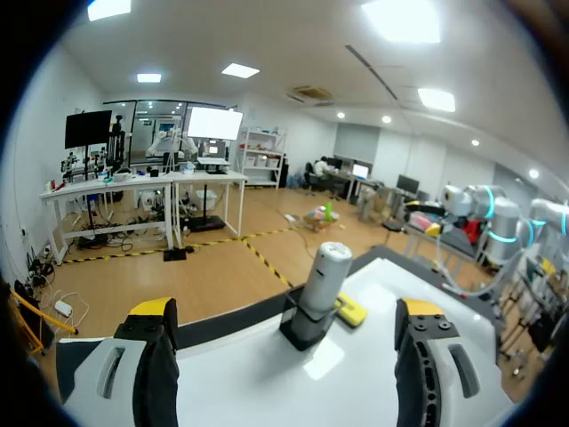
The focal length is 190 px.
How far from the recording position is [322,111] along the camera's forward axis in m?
4.645

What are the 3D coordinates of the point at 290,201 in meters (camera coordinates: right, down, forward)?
(0.029, -0.409, 4.120)

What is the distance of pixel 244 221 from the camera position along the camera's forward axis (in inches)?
105.36

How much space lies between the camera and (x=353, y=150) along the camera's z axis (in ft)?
17.581

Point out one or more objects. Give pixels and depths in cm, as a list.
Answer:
- probe [323, 278]: 23.5 cm
- eraser [352, 310]: 35.8 cm

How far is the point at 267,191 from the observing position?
4543 millimetres

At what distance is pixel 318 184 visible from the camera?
17.477ft

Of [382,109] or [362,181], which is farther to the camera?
[362,181]

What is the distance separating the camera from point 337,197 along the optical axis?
5.347m

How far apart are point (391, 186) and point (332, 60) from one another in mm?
3725

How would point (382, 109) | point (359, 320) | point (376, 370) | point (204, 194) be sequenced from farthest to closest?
point (382, 109)
point (204, 194)
point (359, 320)
point (376, 370)

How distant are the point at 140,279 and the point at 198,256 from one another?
0.656m

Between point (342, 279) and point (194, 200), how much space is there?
3.035m

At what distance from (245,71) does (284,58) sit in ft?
3.169

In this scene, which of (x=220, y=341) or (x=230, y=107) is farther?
(x=230, y=107)

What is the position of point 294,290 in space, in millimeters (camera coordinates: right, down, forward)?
(10, 116, 298)

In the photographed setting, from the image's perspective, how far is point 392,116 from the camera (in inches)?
136.47

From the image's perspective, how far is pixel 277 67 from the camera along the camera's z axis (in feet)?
8.076
